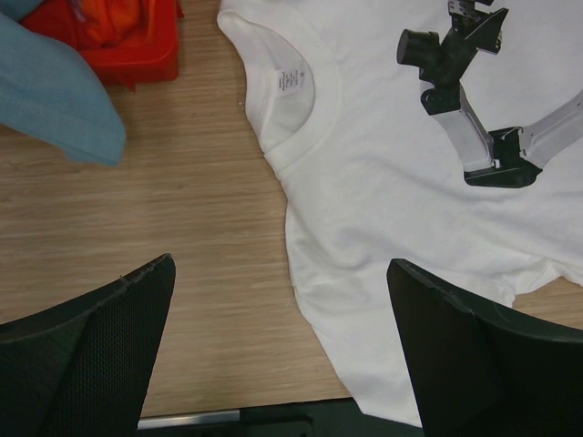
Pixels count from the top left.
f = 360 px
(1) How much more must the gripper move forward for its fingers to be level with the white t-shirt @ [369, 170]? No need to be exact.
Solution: 18 cm.
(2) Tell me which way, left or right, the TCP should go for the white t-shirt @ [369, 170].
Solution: Right.
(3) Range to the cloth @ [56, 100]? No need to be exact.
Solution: 24 cm.
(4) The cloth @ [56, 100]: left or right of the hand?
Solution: Left.
